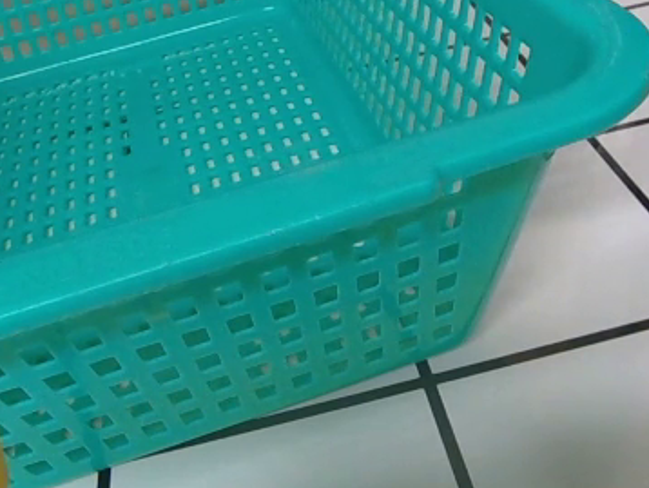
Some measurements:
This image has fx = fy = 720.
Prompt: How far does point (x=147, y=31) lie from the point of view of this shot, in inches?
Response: I'd say 16 inches.

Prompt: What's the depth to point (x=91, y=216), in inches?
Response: I'd say 12 inches.

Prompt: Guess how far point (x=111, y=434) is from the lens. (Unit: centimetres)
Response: Somewhere near 20 centimetres.

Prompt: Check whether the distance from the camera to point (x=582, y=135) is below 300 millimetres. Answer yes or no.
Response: Yes

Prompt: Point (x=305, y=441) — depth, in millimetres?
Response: It's roughly 214 millimetres from the lens.

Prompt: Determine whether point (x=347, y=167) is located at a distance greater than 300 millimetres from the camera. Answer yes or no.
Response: No

